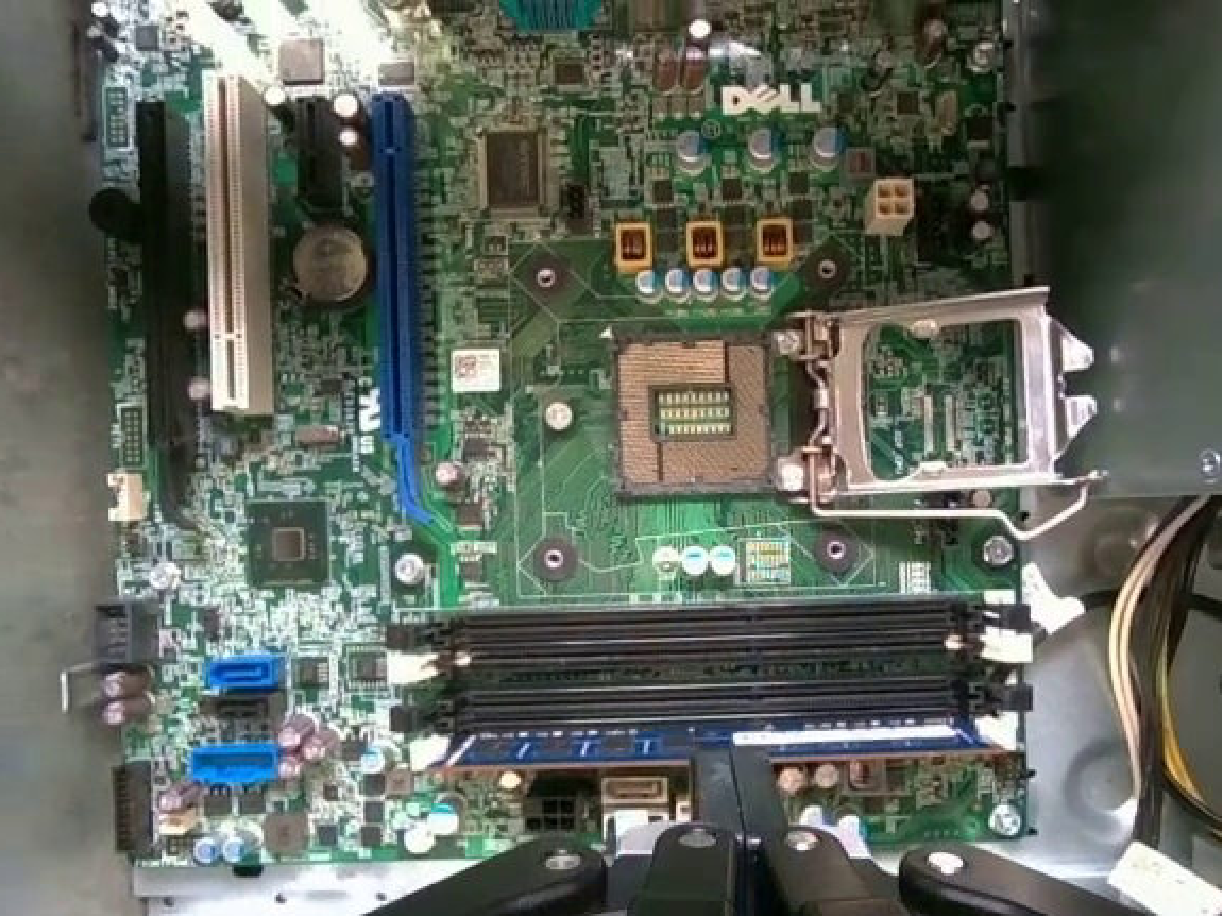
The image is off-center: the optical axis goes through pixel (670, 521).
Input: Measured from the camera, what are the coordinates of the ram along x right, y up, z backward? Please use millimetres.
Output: (-10, -56, -209)
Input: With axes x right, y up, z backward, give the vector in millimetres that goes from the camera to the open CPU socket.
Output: (3, 28, -223)
